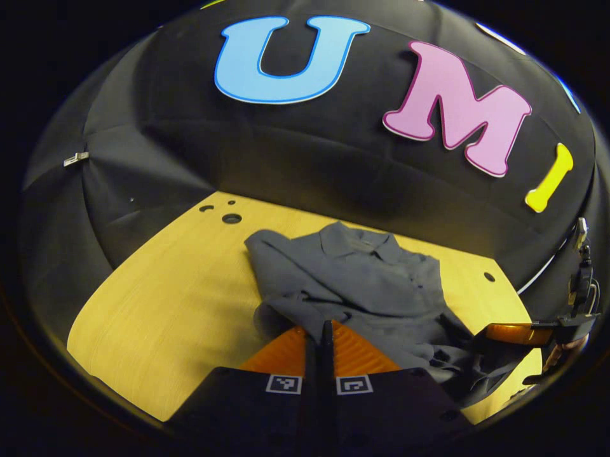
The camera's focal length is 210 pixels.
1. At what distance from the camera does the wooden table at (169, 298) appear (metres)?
0.270 metres.
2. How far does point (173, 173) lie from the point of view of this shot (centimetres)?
55.5 centimetres.
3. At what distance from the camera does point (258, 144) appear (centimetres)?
44.8 centimetres.
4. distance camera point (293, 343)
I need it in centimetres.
10.5 centimetres.
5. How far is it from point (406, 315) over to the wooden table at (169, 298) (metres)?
0.400 metres.
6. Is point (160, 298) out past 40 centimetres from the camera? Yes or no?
No.
